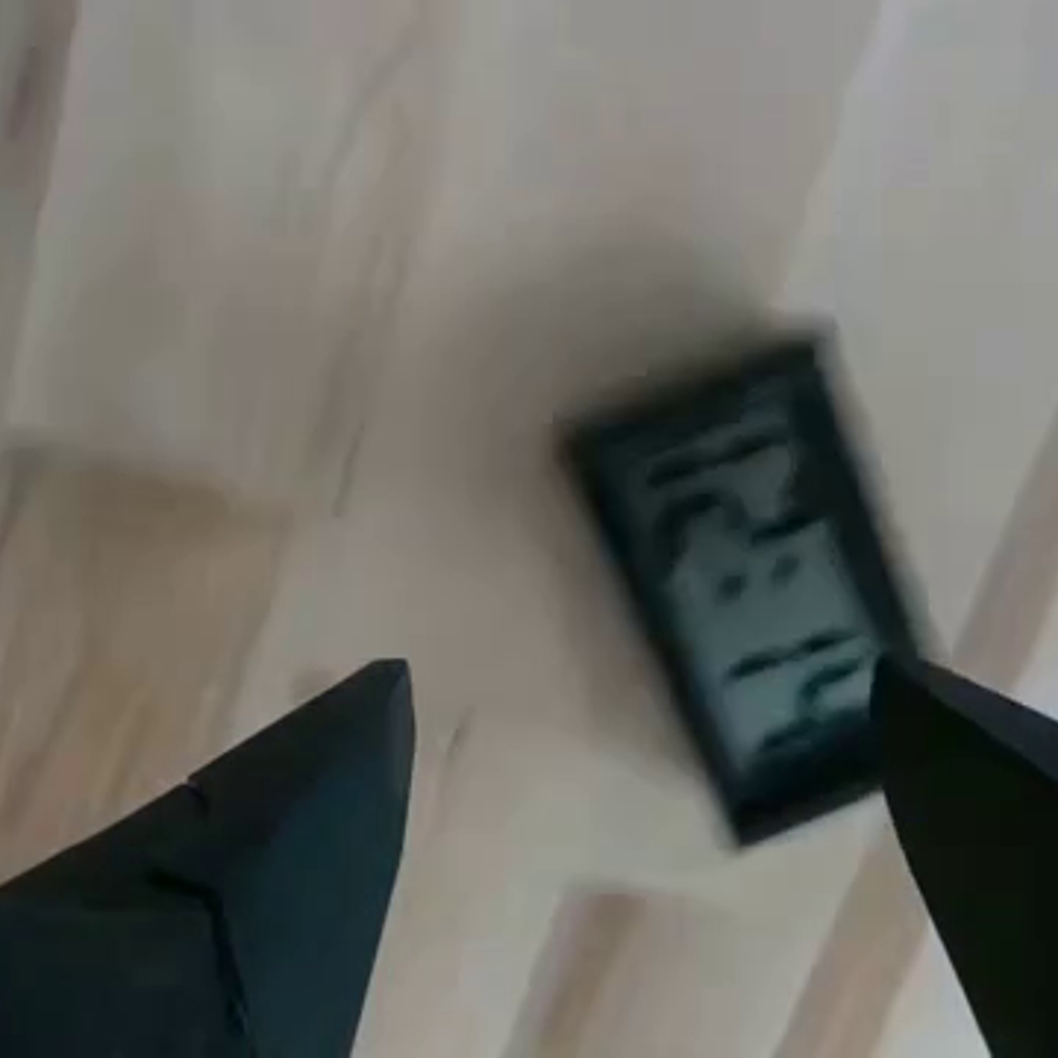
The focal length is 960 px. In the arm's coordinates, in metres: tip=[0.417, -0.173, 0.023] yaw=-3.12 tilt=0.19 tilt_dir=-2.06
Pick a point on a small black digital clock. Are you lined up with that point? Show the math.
Small black digital clock: at (718, 474)
Where the gripper would land: (644, 651)
Gap right in the image ≈ 0.009 m
Gap up in the image ≈ 0.024 m
Image right, in the arm's axes = (cos(yaw), sin(yaw)) = (cos(-3.12), sin(-3.12)) = (-1.000, -0.022)
Image up, in the arm's axes = (-sin(yaw), cos(yaw)) = (0.022, -1.000)
Move = gap right × image right + gap up × image up = 0.009 × (-1.000, -0.022) + 0.024 × (0.022, -1.000) = (-0.008, -0.024) m
Goal = tip + move = (0.417, -0.173) + (-0.008, -0.024) = (0.409, -0.197) m
Distance to move = √((-0.008)² + (-0.024)²) = 0.025 m
Lined up (within 0.02 m)? 0.025 ≥ 0.02, so no
